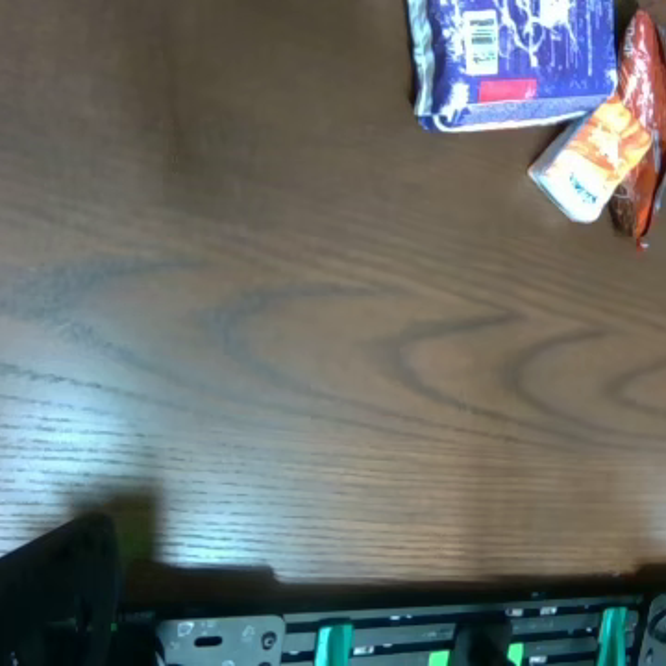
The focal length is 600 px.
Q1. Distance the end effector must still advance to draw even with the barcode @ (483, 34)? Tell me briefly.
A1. 308 millimeters more.

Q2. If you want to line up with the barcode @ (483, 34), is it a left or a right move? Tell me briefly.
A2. Confirmed: right.

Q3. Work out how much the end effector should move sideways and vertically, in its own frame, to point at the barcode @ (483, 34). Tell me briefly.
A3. It's 46 millimeters right and 76 millimeters up.

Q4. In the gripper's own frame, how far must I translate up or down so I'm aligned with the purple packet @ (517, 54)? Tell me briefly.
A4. Move 65 millimeters up.

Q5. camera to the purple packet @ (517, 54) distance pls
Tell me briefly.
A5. It's about 347 millimeters away.

